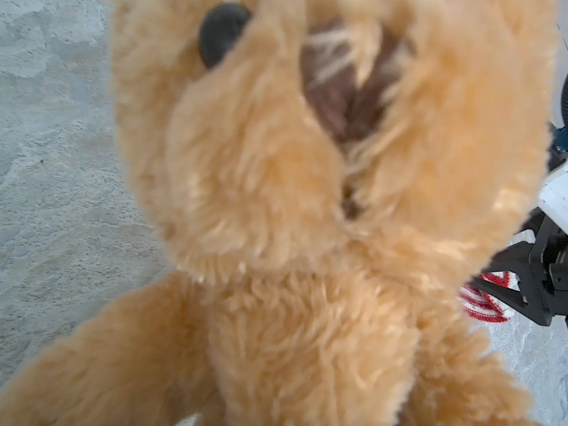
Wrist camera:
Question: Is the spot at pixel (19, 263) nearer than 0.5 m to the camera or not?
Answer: yes

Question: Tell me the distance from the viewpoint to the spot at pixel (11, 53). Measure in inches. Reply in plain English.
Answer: The estimated depth of the spot at pixel (11, 53) from the camera is 8.9 in.

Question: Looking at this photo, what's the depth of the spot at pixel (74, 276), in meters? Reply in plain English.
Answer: Measured from the camera, the spot at pixel (74, 276) is 0.201 m away.

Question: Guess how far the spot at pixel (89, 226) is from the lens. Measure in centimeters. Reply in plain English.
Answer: The camera sees the spot at pixel (89, 226) at a depth of 21.3 cm.

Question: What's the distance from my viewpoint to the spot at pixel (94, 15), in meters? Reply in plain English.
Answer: The range from the camera to the spot at pixel (94, 15) is 0.259 m.

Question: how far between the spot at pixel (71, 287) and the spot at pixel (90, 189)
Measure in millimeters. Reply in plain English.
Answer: The actual distance between the spot at pixel (71, 287) and the spot at pixel (90, 189) is close to 59 mm.

